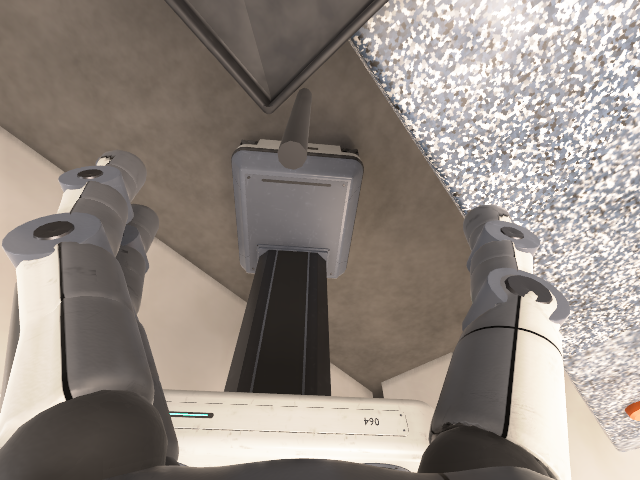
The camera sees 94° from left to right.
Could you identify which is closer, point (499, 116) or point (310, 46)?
point (310, 46)

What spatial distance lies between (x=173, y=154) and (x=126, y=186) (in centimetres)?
132.0

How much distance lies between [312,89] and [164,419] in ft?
3.981

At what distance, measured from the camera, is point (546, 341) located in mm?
66

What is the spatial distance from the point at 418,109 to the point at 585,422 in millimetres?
1842

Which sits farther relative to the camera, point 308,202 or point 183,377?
point 183,377

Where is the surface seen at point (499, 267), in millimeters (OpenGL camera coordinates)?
(54, -8, -90)

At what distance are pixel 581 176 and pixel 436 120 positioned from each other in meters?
0.225

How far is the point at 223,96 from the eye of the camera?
1128 millimetres

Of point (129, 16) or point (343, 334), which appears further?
point (343, 334)

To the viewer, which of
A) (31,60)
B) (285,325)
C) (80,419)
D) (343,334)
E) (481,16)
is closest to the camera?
(80,419)

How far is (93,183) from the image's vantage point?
0.286 ft

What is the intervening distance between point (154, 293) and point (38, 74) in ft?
3.003

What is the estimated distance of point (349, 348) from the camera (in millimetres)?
2007

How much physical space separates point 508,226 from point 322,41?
0.292 metres

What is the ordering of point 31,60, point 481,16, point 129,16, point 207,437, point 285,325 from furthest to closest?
1. point 31,60
2. point 129,16
3. point 285,325
4. point 207,437
5. point 481,16

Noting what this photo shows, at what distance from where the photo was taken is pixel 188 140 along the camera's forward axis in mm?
1220

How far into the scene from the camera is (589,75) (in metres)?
0.336

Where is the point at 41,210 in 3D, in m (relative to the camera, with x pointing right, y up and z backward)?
(-1.056, 0.112, -1.131)

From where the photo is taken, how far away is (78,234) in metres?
0.066

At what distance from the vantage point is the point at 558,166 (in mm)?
396

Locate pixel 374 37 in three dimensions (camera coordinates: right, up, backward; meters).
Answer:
(0.057, 0.213, -0.314)

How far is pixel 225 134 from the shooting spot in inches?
47.53
